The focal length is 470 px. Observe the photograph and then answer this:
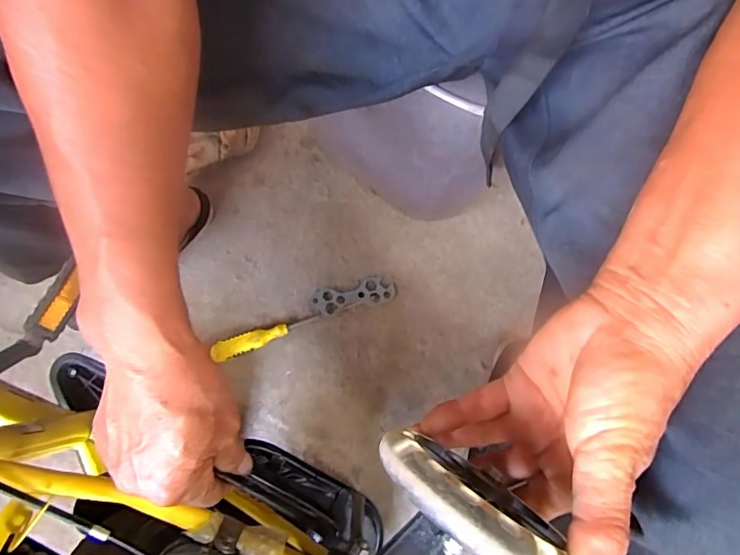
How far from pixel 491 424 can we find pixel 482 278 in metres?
0.459

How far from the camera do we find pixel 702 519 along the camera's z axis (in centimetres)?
20.7

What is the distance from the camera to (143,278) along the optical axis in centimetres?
22.6

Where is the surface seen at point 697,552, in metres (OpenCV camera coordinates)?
(0.147, 0.123, 0.211)

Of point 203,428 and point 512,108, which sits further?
point 512,108

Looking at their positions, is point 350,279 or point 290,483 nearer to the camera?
point 290,483

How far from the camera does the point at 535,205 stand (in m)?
0.313

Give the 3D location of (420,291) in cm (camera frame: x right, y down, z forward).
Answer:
(7.4, 2.1, 69.6)

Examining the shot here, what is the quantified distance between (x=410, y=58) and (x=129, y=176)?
226 mm

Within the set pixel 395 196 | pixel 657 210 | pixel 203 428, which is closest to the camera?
pixel 657 210

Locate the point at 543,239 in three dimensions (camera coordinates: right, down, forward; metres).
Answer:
(0.113, -0.025, 0.306)

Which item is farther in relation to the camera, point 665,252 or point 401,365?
point 401,365

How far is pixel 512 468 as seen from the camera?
268 millimetres

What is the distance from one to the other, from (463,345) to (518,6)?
0.485 m

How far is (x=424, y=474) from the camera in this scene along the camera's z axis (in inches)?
7.61

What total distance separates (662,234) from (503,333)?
48.4 centimetres

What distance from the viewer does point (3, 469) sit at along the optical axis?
10.98 inches

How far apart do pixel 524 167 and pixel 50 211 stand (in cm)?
36.6

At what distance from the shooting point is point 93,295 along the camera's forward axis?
0.754 feet

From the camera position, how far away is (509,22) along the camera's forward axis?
296 millimetres

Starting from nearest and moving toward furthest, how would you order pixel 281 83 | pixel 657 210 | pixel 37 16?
pixel 37 16 → pixel 657 210 → pixel 281 83

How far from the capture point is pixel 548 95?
1.121ft

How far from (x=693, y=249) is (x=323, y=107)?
0.255 m
